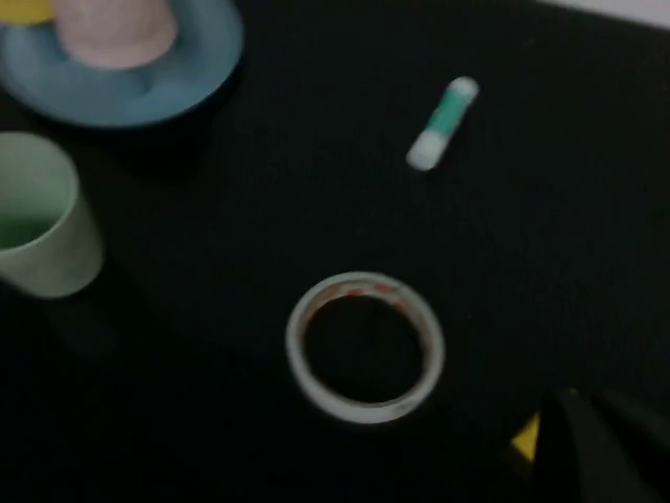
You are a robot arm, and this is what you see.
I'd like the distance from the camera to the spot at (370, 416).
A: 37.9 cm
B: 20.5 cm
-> A
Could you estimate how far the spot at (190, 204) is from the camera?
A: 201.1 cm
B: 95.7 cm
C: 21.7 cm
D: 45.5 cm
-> D
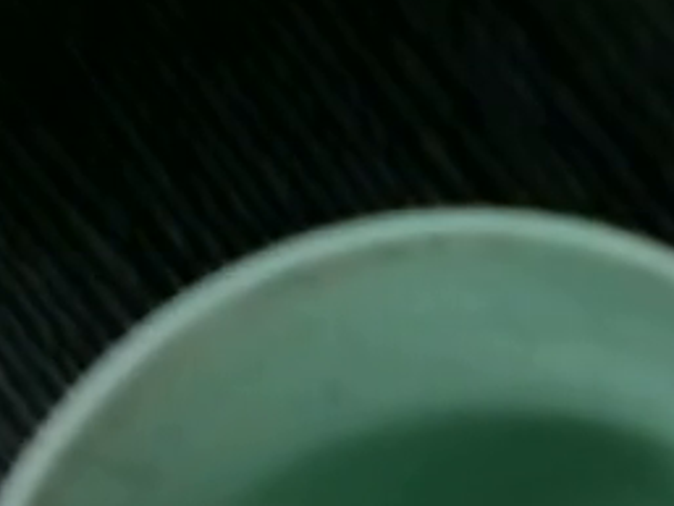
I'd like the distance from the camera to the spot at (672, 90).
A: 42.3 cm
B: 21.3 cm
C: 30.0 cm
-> B
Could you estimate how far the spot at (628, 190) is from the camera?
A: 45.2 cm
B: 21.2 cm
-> B
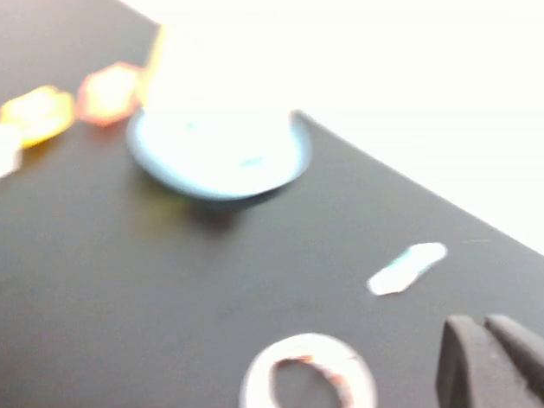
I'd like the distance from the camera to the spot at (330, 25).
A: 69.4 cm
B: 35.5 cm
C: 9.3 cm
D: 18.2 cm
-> A
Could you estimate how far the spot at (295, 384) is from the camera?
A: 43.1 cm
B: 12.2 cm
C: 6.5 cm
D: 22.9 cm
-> A
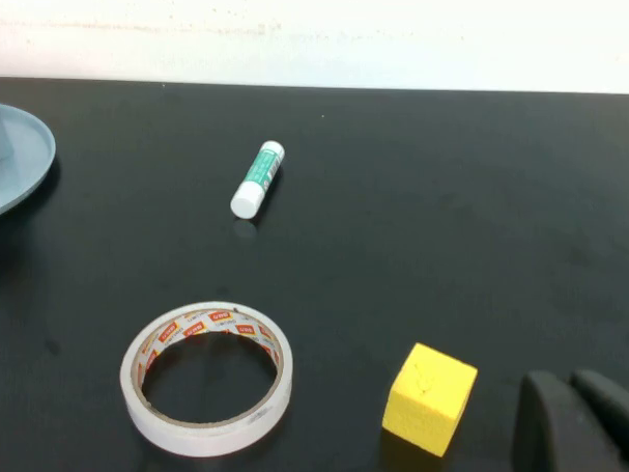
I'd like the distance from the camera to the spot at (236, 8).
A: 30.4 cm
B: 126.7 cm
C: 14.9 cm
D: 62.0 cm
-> D
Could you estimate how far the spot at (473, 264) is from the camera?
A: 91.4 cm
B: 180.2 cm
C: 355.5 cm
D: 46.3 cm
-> D
